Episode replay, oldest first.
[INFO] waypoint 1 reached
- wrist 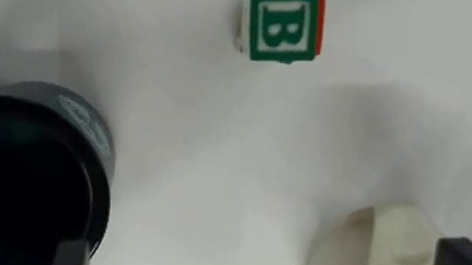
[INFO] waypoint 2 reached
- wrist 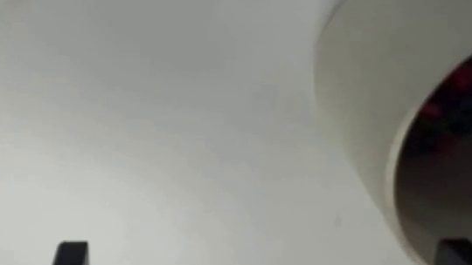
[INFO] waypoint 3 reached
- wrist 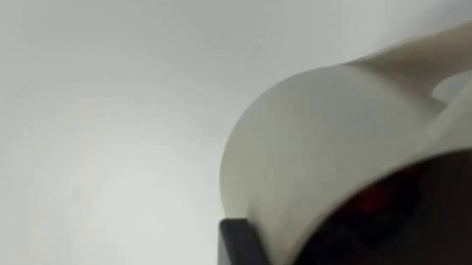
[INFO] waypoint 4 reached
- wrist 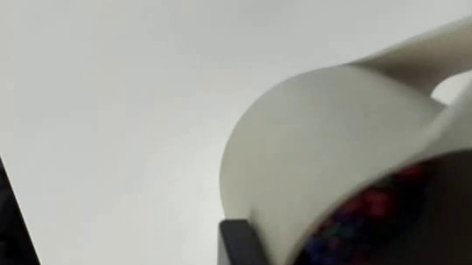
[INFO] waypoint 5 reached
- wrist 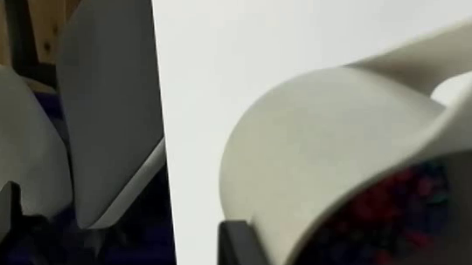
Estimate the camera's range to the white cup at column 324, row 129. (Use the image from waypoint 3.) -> The image puts the white cup at column 324, row 129 at a depth of 162 mm.
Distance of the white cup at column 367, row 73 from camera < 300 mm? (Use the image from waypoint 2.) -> Yes
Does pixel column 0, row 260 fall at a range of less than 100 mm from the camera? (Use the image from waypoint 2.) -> No
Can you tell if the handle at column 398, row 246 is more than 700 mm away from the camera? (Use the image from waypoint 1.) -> No
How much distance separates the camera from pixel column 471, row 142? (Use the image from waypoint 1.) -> The z-distance from the camera to pixel column 471, row 142 is 402 mm.
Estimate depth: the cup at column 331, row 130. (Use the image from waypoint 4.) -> The depth of the cup at column 331, row 130 is 159 mm.
